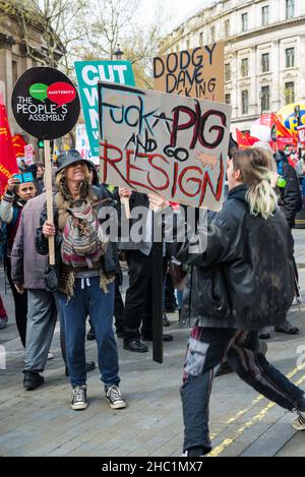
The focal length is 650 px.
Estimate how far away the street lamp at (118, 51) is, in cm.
1378.1
